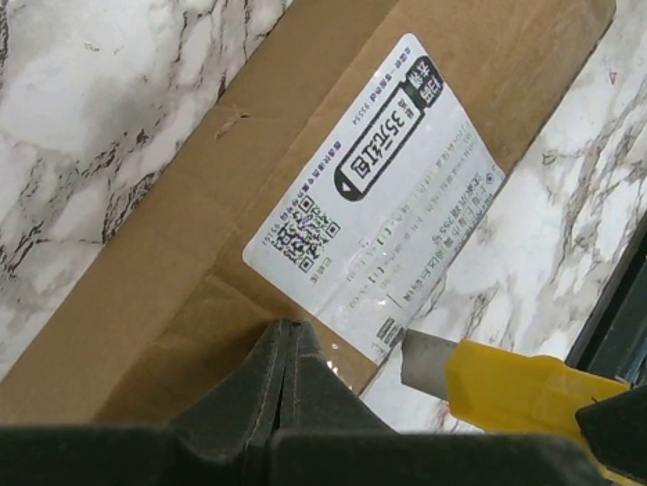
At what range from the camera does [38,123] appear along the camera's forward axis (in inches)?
6.51

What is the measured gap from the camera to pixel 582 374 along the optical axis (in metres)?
0.136

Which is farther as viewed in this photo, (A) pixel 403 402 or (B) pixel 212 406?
(A) pixel 403 402

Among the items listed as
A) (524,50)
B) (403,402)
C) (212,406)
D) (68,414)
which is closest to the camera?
(212,406)

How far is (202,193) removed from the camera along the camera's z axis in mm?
154

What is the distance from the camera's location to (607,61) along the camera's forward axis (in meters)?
0.322

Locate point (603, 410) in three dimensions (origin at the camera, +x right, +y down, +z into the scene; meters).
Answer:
(0.064, 0.038, 0.122)

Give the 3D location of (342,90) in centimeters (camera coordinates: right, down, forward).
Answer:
(0.5, -3.8, 13.9)

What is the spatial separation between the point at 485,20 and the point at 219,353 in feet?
0.391

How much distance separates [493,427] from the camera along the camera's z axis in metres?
0.143

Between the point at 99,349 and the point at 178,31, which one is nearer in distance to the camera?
the point at 99,349

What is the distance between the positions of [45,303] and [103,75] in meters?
0.077

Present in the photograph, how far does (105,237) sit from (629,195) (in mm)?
340

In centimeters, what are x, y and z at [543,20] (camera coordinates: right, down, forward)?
(6.8, -6.9, 17.1)

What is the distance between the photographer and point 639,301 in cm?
41.6

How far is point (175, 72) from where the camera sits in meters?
0.185

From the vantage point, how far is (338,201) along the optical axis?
14.6cm

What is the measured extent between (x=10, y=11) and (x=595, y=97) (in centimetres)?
30.1

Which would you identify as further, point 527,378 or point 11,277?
point 11,277

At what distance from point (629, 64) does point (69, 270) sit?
33.4 cm

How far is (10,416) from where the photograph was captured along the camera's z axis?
156 millimetres

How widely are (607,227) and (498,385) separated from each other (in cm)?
26.7

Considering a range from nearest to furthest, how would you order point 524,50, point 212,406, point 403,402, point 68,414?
point 212,406, point 68,414, point 524,50, point 403,402
